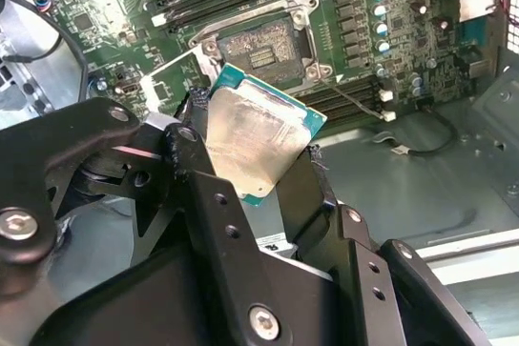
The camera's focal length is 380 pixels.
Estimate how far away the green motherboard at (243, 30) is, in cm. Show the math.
Actual size ≈ 31.4 cm
Opposite edges: (69, 30), (486, 30)
Size in pixels = 486 − 69 = 417 px
Depth = focal length × actual size / size in pixels = 380 × 31.4 / 417 = 28.6 cm
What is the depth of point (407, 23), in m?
0.28
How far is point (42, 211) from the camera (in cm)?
6.6
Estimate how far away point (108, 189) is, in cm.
10.2
